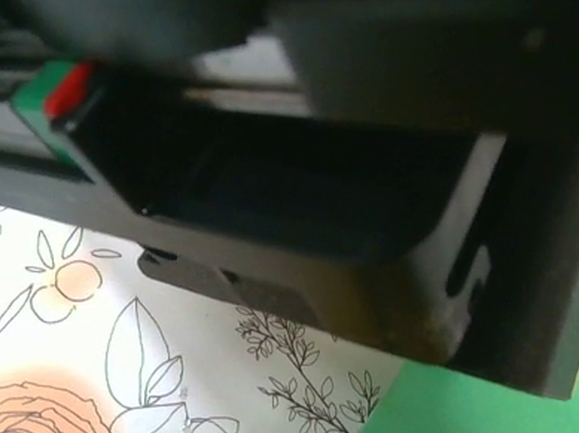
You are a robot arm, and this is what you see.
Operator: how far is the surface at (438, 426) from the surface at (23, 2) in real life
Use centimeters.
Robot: Around 11.2 centimeters.
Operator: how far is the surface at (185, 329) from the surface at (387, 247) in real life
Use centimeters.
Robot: Around 10.8 centimeters.
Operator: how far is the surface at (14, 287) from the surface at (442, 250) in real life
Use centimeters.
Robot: Around 12.1 centimeters.
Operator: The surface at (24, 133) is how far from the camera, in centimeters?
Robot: Its depth is about 4.7 centimeters.
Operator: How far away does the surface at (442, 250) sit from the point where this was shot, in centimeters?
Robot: It's roughly 3.7 centimeters from the lens.
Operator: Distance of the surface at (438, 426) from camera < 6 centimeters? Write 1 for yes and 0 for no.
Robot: 0
